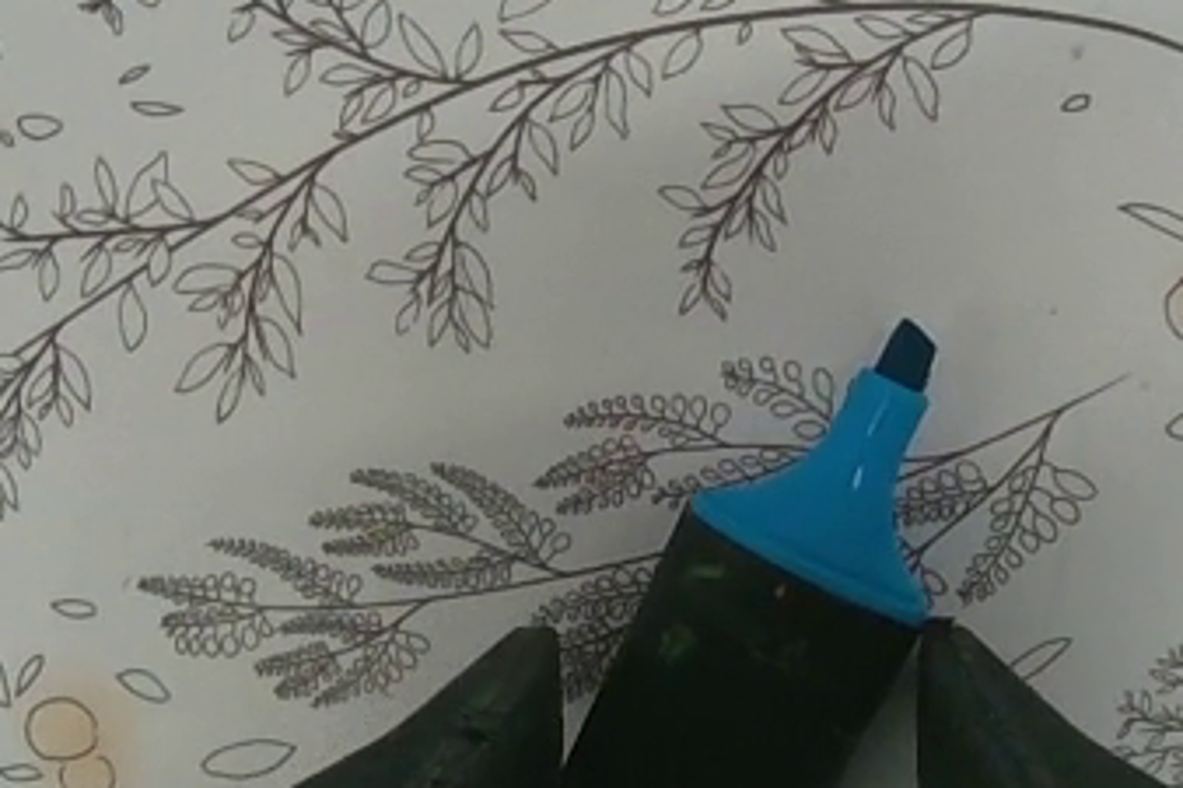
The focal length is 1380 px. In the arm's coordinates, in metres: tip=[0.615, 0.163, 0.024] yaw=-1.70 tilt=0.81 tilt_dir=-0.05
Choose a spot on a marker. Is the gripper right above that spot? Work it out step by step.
Marker: pixel (775, 625)
Where the gripper would land: (737, 657)
Offset right in the image ≈ 0.004 m
Offset up in the image ≈ 0.006 m
Image right, in the arm's axes = (cos(yaw), sin(yaw)) = (cos(-1.70), sin(-1.70)) = (-0.129, -0.992)
Image up, in the arm's axes = (-sin(yaw), cos(yaw)) = (0.992, -0.129)
Move = offset right × image right + offset up × image up = 0.004 × (-0.129, -0.992) + 0.006 × (0.992, -0.129) = (0.005, -0.005) m
New position = tip + move = (0.615, 0.163) + (0.005, -0.005) = (0.620, 0.158) m
Length of the move = √(0.005² + (-0.005)²) = 0.007 m
Lined up (within 0.02 m)? 0.007 < 0.02, so yes
